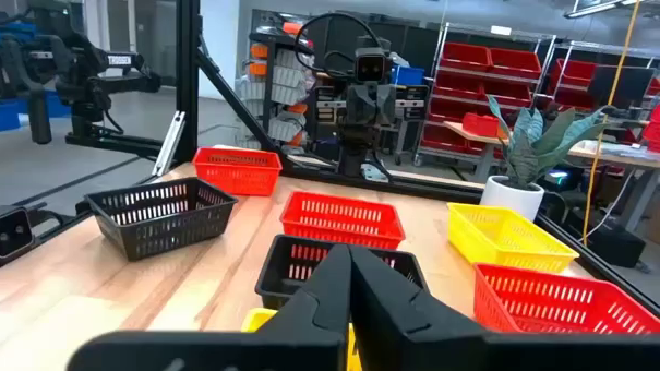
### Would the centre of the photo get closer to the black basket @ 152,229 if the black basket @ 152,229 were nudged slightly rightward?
Yes.

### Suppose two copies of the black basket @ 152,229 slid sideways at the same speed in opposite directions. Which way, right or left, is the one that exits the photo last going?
Right.

